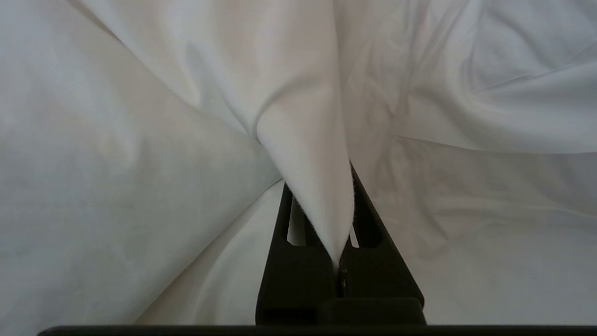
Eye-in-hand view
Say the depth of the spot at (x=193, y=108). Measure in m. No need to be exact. 0.17 meters
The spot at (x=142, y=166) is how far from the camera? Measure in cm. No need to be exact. 16 centimeters
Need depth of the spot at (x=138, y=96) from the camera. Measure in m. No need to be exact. 0.16 meters
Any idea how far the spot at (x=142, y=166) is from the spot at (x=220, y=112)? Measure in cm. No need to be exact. 5 centimeters
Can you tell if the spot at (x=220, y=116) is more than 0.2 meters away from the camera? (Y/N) N
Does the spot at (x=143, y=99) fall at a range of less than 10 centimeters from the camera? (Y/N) N
